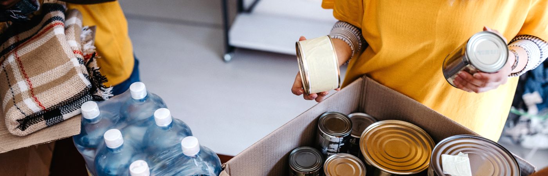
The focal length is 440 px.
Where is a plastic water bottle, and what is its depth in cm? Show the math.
Pixel: (139, 112)
Opposite edges: (134, 140), (144, 84)
Apparent size = sqrt((144 - 134)**2 + (140 - 84)**2) = 57 px
True size ~ 11.1 cm
Depth = focal length * true size / apparent size = 440 * 11.1 / 57 = 85.7 cm
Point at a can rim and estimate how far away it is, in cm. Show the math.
Pixel: (402, 124)
Opposite edges: (359, 142), (433, 148)
Apparent size = sqrt((433 - 359)**2 + (148 - 142)**2) = 74 px
True size ~ 14.1 cm
Depth = focal length * true size / apparent size = 440 * 14.1 / 74 = 83.8 cm
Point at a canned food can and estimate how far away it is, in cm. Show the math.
Pixel: (476, 56)
Opposite edges: (442, 70), (505, 44)
Apparent size = sqrt((505 - 442)**2 + (70 - 44)**2) = 68 px
True size ~ 11.6 cm
Depth = focal length * true size / apparent size = 440 * 11.6 / 68 = 75.1 cm
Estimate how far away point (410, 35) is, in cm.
88.2
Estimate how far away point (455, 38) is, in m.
0.848
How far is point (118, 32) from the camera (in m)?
1.231
